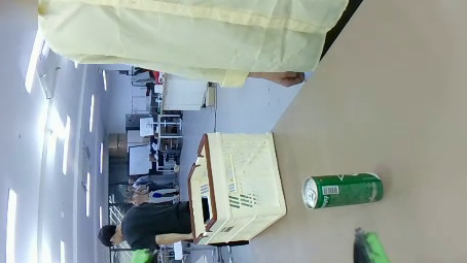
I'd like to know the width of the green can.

Roughly 50 millimetres

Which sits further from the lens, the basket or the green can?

The basket

